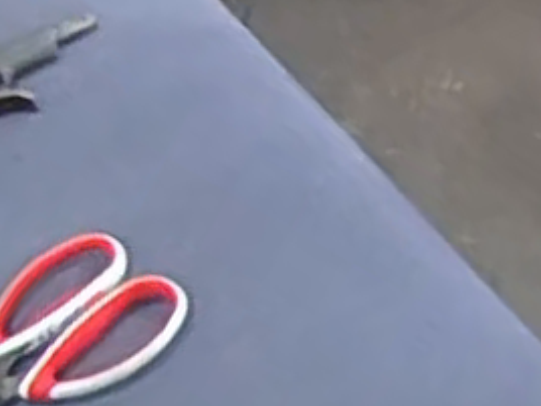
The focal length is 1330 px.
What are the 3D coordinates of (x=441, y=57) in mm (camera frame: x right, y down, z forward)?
(253, -215, 1969)

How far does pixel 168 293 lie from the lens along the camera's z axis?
702 millimetres

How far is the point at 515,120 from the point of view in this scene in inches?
73.53

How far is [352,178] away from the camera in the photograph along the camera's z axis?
29.71 inches

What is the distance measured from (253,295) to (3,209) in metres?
0.164

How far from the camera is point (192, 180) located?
771 millimetres

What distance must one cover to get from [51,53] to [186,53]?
9.3 centimetres

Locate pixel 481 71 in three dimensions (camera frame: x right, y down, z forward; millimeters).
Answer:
(304, -189, 1915)

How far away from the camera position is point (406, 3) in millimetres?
2339

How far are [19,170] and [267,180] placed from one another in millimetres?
148

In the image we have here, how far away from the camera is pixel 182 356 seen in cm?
67.4

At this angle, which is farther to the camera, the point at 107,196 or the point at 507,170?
the point at 507,170

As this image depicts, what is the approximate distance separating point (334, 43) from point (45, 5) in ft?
4.360

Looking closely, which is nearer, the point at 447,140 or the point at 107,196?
the point at 107,196

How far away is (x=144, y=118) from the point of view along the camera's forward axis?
819 mm

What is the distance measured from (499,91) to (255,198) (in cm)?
119.6

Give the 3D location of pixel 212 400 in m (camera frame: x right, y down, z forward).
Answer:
(-0.028, 0.096, 0.650)

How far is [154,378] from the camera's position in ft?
2.188

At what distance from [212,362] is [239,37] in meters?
0.280

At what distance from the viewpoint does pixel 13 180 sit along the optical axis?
77.6cm
